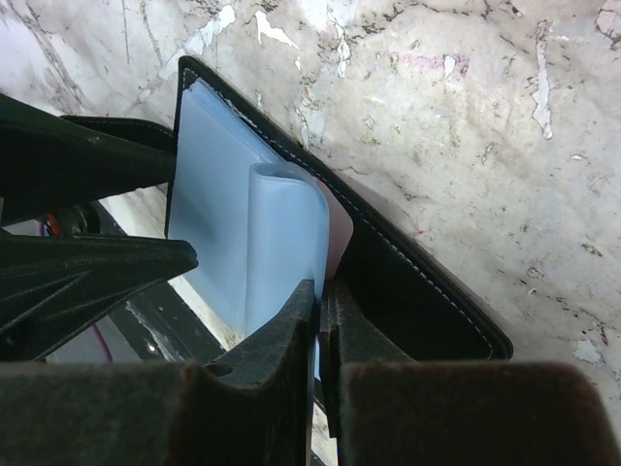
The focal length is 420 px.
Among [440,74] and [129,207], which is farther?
[129,207]

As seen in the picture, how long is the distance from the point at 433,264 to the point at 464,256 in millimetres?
11

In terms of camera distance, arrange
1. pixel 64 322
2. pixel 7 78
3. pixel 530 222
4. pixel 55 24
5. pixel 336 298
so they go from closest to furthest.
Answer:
pixel 530 222
pixel 336 298
pixel 64 322
pixel 55 24
pixel 7 78

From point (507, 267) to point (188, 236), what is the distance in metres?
0.146

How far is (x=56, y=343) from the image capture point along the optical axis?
0.551 feet

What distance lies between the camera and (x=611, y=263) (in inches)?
3.43

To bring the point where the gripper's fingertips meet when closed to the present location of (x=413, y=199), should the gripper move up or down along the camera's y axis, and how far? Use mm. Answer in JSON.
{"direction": "up", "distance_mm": 29}

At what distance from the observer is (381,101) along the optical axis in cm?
11.5

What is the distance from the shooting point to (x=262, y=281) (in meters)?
0.167

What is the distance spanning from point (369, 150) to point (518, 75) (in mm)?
47

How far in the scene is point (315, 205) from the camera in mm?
132

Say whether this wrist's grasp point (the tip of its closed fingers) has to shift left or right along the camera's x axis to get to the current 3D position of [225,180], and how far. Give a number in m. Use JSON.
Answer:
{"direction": "left", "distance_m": 0.038}

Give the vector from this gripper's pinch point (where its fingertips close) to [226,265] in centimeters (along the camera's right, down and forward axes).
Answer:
(-4.2, -0.5, 4.0)

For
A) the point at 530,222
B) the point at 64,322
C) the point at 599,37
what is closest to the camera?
the point at 599,37

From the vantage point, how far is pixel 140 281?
0.169 metres

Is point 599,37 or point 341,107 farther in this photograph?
point 341,107

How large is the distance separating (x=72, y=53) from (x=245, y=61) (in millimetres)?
158

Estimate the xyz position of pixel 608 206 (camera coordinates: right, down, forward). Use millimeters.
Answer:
(63, -6, 84)

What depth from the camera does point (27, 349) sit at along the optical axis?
0.545 ft

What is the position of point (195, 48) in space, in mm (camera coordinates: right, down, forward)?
(-44, -72, 167)

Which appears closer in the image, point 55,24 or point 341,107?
point 341,107

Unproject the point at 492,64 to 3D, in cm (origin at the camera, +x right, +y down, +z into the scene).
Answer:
(4.1, -3.8, 9.1)

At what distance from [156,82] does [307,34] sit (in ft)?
0.325

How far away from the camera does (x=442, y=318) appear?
0.121 m

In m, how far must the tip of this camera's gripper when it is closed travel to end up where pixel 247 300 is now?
0.046

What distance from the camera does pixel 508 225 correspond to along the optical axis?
0.332 feet

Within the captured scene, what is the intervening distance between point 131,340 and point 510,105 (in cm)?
35.7
